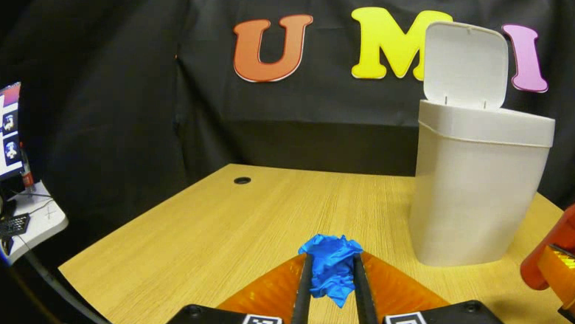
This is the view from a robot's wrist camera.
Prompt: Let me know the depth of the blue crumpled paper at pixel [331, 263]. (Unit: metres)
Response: 0.131

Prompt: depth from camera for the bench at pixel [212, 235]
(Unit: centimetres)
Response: 40.9

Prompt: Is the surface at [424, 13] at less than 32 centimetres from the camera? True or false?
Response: false

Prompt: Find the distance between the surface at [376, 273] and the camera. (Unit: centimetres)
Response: 10.6

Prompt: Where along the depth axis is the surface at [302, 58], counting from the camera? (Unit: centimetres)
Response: 68.9

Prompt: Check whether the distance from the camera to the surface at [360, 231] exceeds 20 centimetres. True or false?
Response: true

